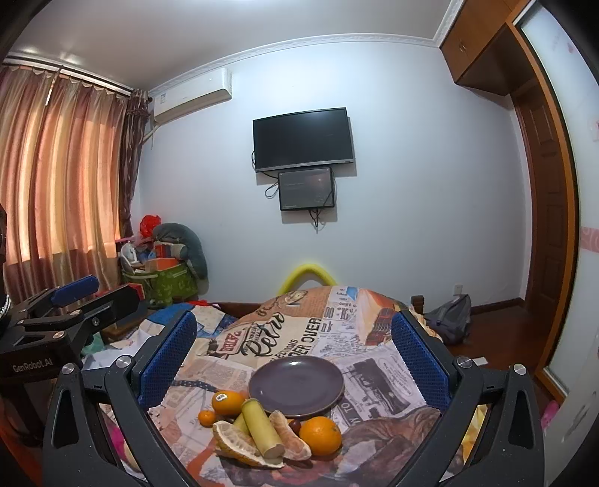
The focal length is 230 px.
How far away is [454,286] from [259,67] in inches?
99.66

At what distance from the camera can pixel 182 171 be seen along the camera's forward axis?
6.137ft

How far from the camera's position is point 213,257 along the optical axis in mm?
1908

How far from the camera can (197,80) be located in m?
1.575

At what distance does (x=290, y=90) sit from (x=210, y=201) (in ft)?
3.797

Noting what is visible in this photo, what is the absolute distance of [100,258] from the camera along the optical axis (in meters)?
1.438

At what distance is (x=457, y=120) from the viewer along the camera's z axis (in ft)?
4.386

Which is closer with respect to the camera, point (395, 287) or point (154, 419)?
point (154, 419)

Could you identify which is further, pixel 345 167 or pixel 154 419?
pixel 345 167

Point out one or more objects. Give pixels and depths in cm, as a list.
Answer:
- small mandarin (207, 418): 30.0 cm
- pale green sugarcane stick (262, 427): 26.1 cm
- dark purple plate (296, 384): 43.1 cm
- grey backpack (449, 318): 125.6 cm

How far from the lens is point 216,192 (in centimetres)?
182.8

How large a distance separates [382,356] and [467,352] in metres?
1.249

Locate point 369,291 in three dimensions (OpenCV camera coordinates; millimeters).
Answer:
(318, 175, 913)

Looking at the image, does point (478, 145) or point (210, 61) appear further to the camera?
point (210, 61)

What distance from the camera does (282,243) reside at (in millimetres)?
1780

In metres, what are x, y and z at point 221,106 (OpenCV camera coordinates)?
(-0.626, -1.262, 1.715)

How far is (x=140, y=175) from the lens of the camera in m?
1.982

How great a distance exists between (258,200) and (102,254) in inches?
55.94
